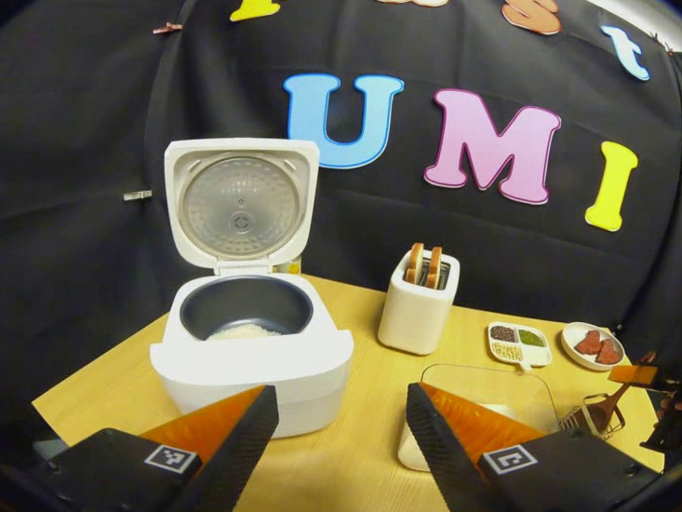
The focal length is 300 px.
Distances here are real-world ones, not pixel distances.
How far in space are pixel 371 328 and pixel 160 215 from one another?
801 millimetres

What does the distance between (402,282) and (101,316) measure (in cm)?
96.2

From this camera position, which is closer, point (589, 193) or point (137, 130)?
point (589, 193)

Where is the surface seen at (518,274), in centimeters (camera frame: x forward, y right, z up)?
(71.2, 48.7, -5.7)

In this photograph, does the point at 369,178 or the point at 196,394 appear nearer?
the point at 196,394

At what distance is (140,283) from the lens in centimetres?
89.0

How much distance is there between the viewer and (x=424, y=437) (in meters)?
0.106

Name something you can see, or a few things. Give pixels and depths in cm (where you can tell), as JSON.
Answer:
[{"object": "spoon", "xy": [601, 408]}, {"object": "white rice cooker", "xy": [252, 361], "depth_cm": 26.3}]

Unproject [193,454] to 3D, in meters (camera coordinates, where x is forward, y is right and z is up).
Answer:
(0.068, -0.048, -0.074)

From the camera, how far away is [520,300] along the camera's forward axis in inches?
28.76

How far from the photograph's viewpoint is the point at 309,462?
30.7 centimetres

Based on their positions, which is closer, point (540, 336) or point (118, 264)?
point (540, 336)

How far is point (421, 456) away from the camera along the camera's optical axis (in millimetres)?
297

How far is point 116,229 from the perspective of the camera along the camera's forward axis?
76.9 centimetres

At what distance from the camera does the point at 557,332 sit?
0.611 m

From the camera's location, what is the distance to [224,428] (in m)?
0.096

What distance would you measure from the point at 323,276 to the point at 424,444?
75.3 centimetres

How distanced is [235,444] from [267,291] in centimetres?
42.8
